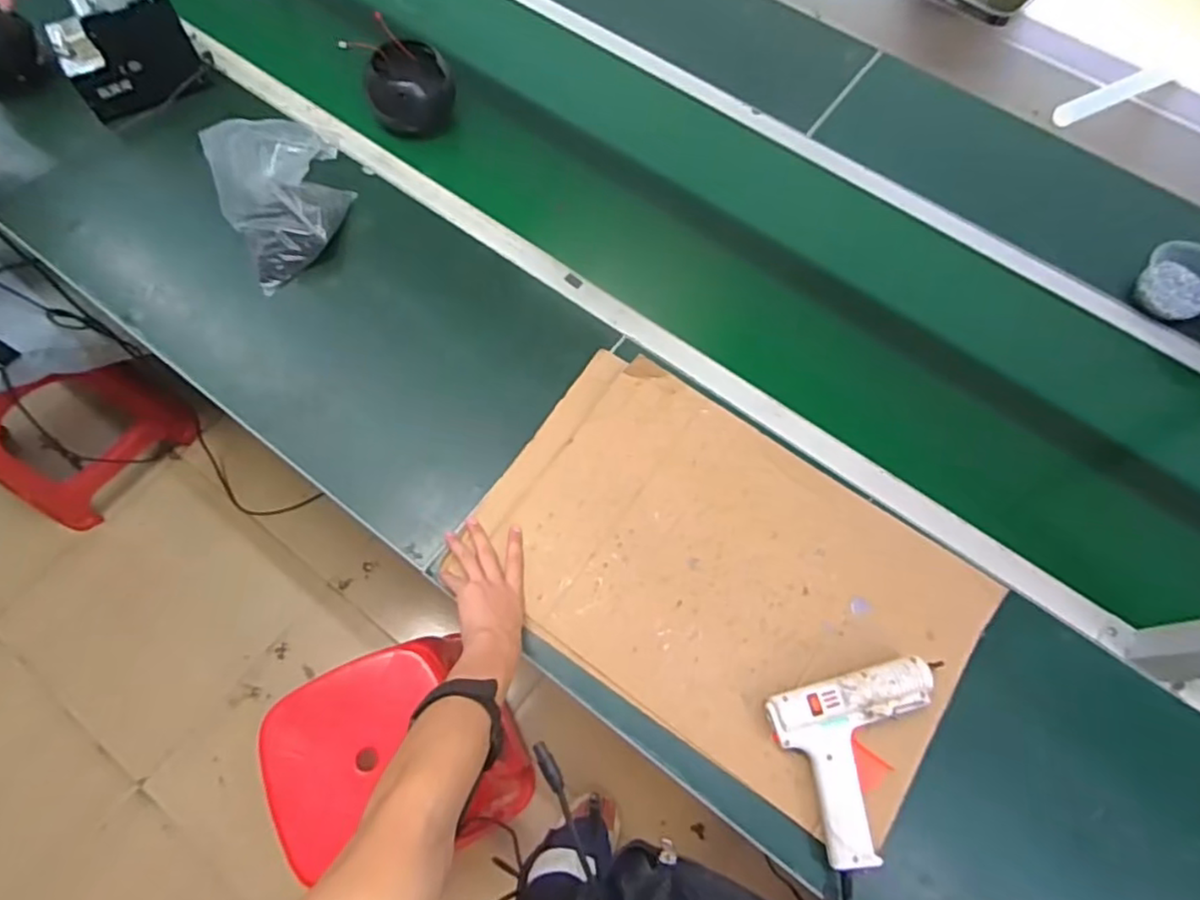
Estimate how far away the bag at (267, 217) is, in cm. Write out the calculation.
Edge pixels: (220, 121), (301, 274)
Real size ~ 22.9 cm
Apparent size = sqrt((301 - 220)**2 + (274 - 121)**2) = 173 px
Focal length ~ 650 px
Depth = focal length * real size / apparent size = 650 * 22.9 / 173 = 86.0 cm
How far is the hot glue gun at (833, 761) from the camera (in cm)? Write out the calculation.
Edge pixels: (849, 672), (849, 873)
Real size ~ 20.2 cm
Apparent size = 873 - 672 = 201 px
Depth = focal length * real size / apparent size = 650 * 20.2 / 201 = 65.3 cm
